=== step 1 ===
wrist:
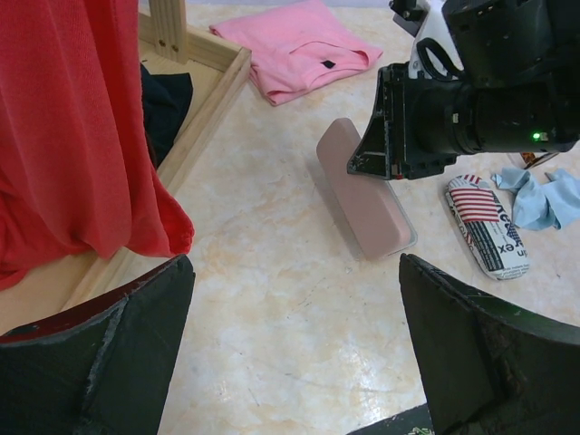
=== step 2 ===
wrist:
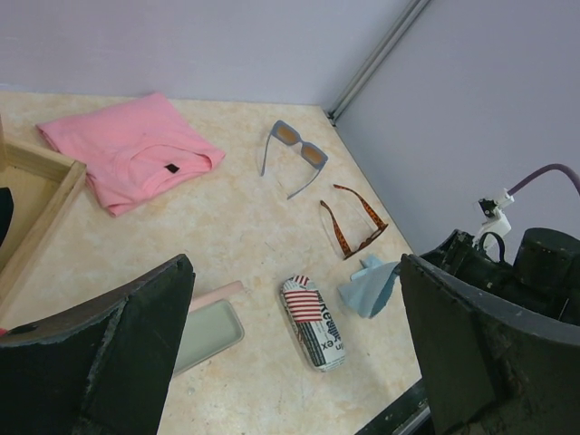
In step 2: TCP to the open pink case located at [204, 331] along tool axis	121 millimeters
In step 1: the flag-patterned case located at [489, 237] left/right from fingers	Right: 256 millimeters
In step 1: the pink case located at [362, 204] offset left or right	Right: 74 millimeters
